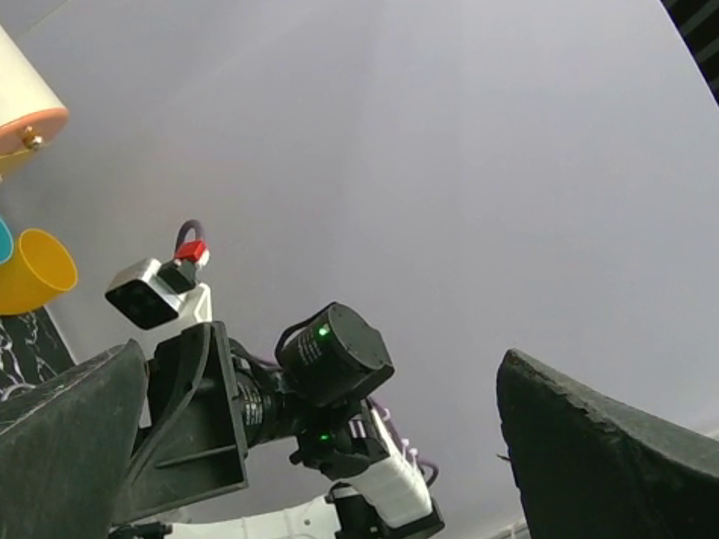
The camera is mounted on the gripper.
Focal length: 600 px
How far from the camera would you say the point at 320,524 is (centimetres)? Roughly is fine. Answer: Approximately 63 cm
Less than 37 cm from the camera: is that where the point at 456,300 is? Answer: No
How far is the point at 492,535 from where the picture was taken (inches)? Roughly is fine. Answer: Approximately 32 in
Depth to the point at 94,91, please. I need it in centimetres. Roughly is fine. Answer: Approximately 91 cm
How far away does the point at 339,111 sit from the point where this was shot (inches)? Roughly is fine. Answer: Approximately 33 in
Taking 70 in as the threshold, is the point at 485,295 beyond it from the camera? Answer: No
